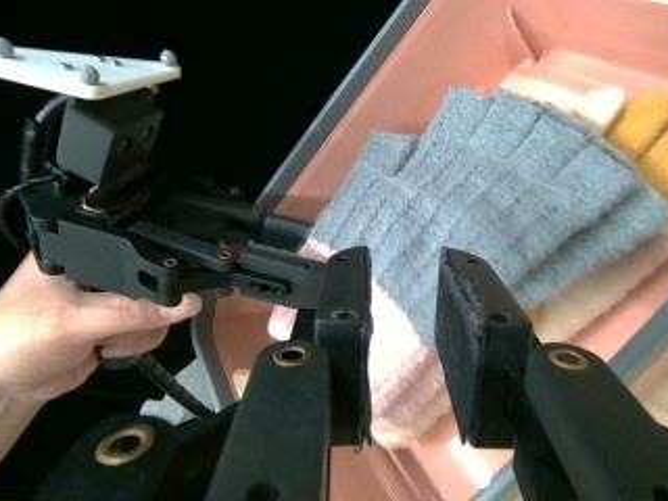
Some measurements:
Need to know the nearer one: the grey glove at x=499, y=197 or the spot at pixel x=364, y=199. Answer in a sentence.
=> It's the grey glove at x=499, y=197.
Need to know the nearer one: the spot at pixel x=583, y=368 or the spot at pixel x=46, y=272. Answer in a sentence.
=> It's the spot at pixel x=583, y=368.
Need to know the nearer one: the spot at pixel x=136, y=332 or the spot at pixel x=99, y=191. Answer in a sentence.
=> It's the spot at pixel x=99, y=191.
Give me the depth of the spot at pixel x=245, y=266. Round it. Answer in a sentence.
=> I'd say 20 cm.
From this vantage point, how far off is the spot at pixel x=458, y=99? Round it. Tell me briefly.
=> Roughly 22 cm.
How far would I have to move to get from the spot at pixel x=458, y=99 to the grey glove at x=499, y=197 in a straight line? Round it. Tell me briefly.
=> Estimated: 7 cm.
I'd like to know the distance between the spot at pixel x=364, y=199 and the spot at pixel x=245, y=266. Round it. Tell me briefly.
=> Looks like 6 cm.
